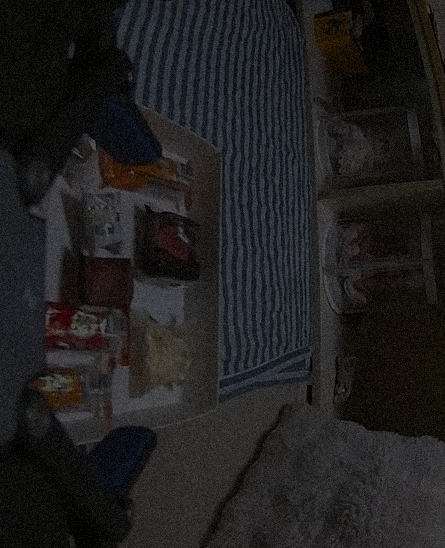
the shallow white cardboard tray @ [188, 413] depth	43 cm
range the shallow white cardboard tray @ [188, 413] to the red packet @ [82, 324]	17 cm
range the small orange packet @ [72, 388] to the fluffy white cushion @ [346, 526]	40 cm
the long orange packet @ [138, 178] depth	42 cm
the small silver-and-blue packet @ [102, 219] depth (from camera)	37 cm
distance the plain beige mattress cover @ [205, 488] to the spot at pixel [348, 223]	61 cm
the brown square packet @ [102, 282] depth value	38 cm
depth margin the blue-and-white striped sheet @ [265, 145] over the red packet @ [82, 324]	31 cm
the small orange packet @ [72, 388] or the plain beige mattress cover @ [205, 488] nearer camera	the small orange packet
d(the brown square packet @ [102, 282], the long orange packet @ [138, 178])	12 cm
